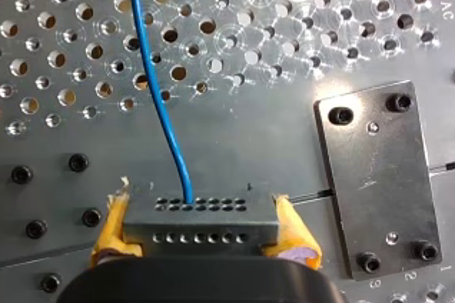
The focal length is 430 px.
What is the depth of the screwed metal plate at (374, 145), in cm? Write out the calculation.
Real span ≈ 9.9 cm
Opposite edges: (364, 90), (398, 270)
Span in the image = √((398 - 364)² + (270 - 90)²) = 183 px
Distance from the camera = focal length · real span / span in the image = 430 · 9.9 / 183 = 23.3 cm
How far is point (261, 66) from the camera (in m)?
0.226
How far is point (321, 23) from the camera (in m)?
0.224
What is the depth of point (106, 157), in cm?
23.0
